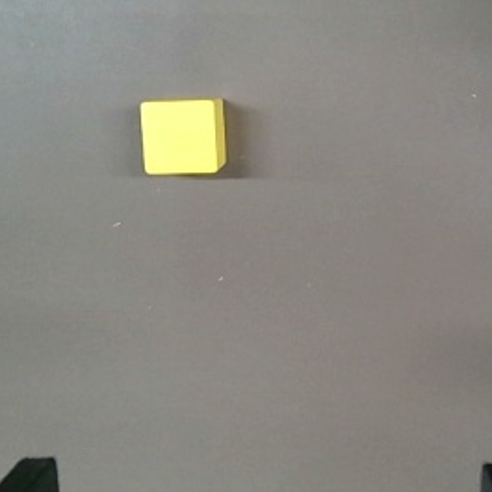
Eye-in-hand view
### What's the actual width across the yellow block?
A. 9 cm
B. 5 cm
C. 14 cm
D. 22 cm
B

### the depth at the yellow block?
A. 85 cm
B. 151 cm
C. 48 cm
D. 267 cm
C

